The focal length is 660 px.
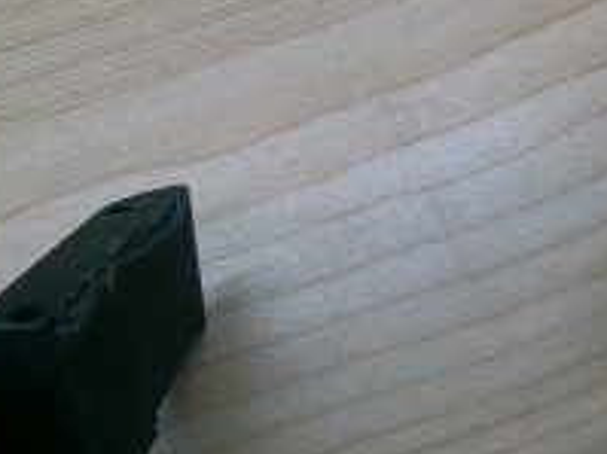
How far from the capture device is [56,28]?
0.138 meters

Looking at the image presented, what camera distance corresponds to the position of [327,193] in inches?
4.51

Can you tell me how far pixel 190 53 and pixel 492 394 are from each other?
8.4cm

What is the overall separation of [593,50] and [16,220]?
4.24 inches

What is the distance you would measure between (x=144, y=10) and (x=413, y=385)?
0.090 metres

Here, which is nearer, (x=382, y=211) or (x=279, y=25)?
(x=382, y=211)

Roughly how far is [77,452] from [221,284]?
1.74 inches

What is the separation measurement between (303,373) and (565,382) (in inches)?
1.57

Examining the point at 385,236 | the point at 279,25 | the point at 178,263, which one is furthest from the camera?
the point at 279,25

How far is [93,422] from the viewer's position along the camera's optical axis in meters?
0.070

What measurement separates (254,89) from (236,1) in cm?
2.2

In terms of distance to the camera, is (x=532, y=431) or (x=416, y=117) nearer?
(x=532, y=431)

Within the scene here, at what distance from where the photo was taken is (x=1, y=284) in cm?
11.5

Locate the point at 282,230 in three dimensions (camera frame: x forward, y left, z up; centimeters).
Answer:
(11.3, 0.3, -0.1)

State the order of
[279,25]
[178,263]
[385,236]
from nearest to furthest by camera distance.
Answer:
[178,263] → [385,236] → [279,25]

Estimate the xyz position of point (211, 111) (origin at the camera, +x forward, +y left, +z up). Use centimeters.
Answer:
(12.5, 1.6, 2.1)

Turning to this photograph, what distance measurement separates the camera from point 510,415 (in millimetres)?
94

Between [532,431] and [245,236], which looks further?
[245,236]

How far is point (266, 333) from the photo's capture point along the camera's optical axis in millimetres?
105

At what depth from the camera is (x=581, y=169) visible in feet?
0.361

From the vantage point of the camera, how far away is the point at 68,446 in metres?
0.068

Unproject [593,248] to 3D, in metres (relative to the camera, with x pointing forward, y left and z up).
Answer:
(0.104, -0.048, -0.003)

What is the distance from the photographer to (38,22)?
13.9 centimetres
